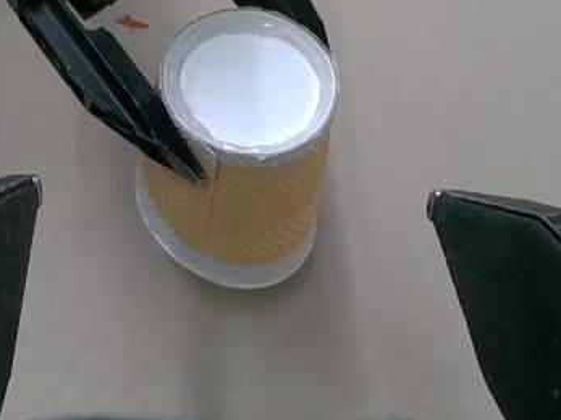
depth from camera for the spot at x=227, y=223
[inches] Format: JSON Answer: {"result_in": 8.6}
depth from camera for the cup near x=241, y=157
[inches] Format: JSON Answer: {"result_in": 7.5}
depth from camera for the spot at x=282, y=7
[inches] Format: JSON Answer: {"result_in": 8.7}
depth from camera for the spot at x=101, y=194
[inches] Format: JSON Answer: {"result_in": 10.6}
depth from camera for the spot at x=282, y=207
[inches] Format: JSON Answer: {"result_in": 8.6}
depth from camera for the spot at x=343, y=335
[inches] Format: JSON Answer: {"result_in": 10.6}
